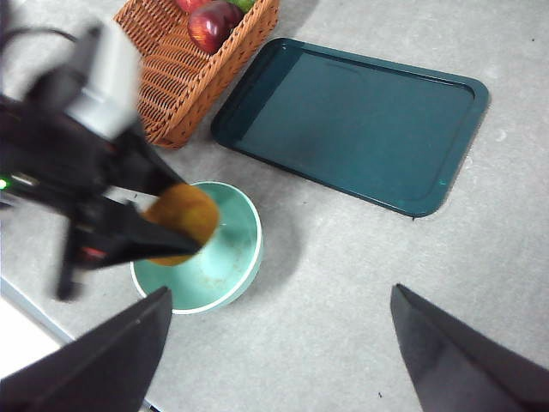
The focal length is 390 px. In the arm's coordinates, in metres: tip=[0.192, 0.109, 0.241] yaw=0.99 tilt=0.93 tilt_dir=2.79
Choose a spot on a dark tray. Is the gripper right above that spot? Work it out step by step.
Dark tray: pixel (351, 119)
Where the gripper would land: (358, 378)
Offset right in the picture ≈ 0.018 m
Offset up in the picture ≈ 0.252 m
Picture right, in the arm's axes = (cos(yaw), sin(yaw)) = (cos(0.99), sin(0.99)) = (0.549, 0.836)
Picture up, in the arm's axes = (-sin(yaw), cos(yaw)) = (-0.836, 0.549)
Move = offset right · picture right + offset up · picture up = 0.018 · (0.549, 0.836) + 0.252 · (-0.836, 0.549) = (-0.201, 0.153) m
Goal = tip + move = (0.192, 0.109) + (-0.201, 0.153) = (-0.009, 0.262) m
Distance to move = √((-0.201)² + 0.153²) = 0.253 m
Lined up (within 0.02 m)? 0.253 ≥ 0.02, so no
